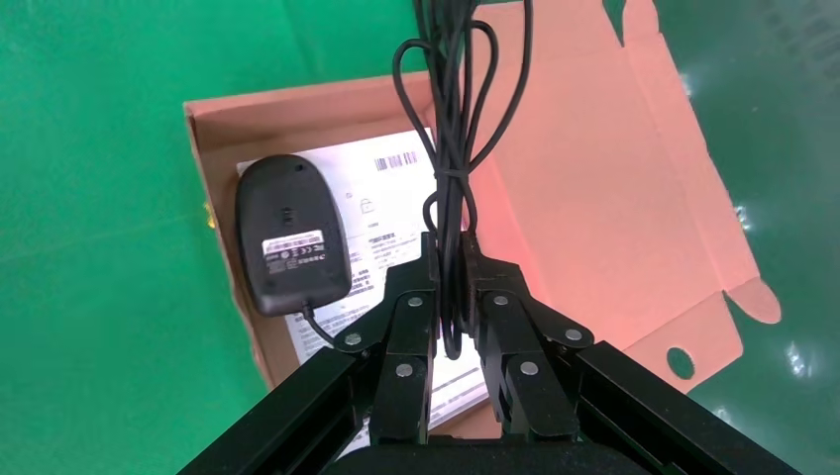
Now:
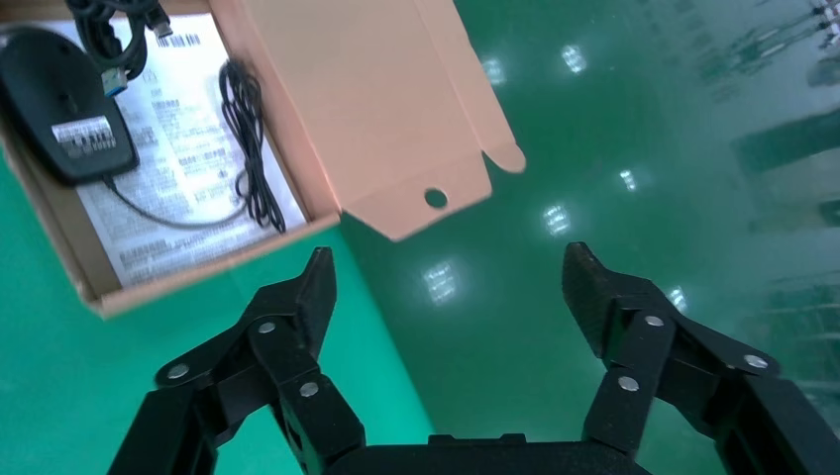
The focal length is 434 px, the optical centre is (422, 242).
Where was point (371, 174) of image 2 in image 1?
[613, 338]
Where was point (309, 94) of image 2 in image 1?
[550, 239]
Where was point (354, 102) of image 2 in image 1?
[594, 244]
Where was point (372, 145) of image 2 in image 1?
[614, 299]
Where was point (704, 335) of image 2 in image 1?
on the gripper
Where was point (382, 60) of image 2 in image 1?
[622, 186]
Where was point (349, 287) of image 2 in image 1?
hidden
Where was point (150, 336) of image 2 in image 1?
out of view
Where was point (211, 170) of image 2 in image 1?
hidden
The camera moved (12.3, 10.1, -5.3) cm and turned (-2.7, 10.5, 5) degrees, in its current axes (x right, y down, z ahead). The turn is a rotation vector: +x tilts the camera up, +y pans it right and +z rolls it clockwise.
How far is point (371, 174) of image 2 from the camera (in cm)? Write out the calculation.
Same point in image 1: (613, 338)
Lens distortion: small
Corrected for the turn = (613, 338) rotated by (2.7, -10.5, -5) degrees = (529, 299)
Disparity in x = 529 - 371 = 158 px
Pixels from centre = 529 - 422 = 107 px
Depth = (focal length * move right - pixels from centre * move ahead) / disparity = (434 * 12.3 - 107 * (-5.3)) / 158 = (5338.2 - (-567.1)) / 158 = 5905.3 / 158 = 37.4 cm
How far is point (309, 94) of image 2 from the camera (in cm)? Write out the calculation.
Same point in image 1: (550, 239)
Lens distortion: small
Corrected for the turn = (550, 239) rotated by (2.7, -10.5, -5) degrees = (466, 212)
Disparity in x = 466 - 309 = 157 px
Pixels from centre = 466 - 422 = 44 px
Depth = (focal length * move right - pixels from centre * move ahead) / disparity = (434 * 12.3 - 44 * (-5.3)) / 157 = (5338.2 - (-233.2)) / 157 = 5571.4 / 157 = 35.5 cm
